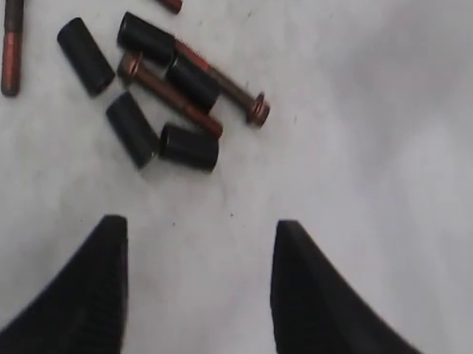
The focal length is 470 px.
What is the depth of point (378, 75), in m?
0.306
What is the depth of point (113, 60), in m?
0.227
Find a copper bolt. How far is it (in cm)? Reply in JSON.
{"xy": [132, 69], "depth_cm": 21.9}
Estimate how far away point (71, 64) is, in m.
0.215
